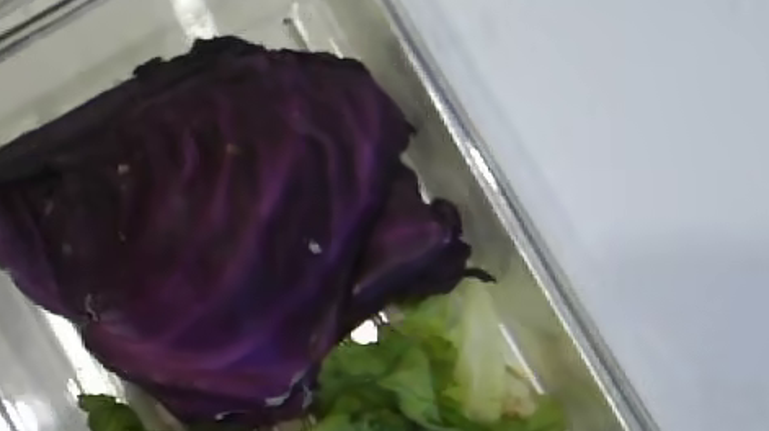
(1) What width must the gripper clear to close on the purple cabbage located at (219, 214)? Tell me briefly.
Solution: The estimated width of the purple cabbage located at (219, 214) is 105 mm.
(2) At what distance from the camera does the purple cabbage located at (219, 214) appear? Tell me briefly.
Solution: Along the camera's viewing axis, the purple cabbage located at (219, 214) is 197 mm out.
